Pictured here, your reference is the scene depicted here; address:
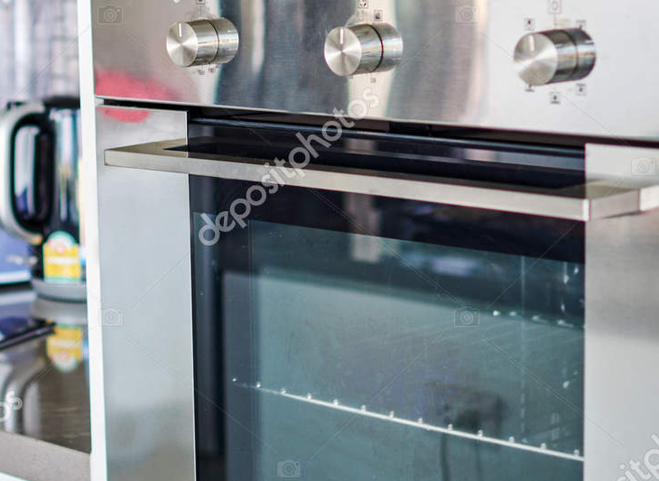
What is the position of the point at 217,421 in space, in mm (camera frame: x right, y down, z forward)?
(-94, 152, 1276)

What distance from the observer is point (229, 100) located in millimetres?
1199

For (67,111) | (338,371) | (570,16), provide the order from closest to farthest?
(570,16)
(338,371)
(67,111)

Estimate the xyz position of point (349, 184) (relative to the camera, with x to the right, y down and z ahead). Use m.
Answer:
(0.01, -0.04, 1.10)

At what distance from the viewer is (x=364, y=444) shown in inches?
46.5

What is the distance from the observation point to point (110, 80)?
4.21 feet

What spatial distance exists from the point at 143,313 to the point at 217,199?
13 cm

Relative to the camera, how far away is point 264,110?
118 cm

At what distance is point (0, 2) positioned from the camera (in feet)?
7.27

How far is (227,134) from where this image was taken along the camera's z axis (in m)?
1.23

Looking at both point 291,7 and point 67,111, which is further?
point 67,111

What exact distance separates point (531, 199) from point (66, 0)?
1329 millimetres

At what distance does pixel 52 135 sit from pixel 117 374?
0.67 m

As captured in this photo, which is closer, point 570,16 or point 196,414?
point 570,16

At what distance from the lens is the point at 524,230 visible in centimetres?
106

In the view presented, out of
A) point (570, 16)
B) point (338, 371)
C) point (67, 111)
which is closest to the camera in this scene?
point (570, 16)

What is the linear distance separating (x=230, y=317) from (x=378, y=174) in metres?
0.24

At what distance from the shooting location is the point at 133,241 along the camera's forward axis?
1.30m

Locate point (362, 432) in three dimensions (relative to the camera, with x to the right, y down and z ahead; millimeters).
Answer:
(25, 148, 1180)

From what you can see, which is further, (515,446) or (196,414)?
(196,414)

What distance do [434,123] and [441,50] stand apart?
5cm

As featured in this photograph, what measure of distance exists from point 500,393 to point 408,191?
6.3 inches

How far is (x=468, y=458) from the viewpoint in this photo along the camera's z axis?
1.12 meters
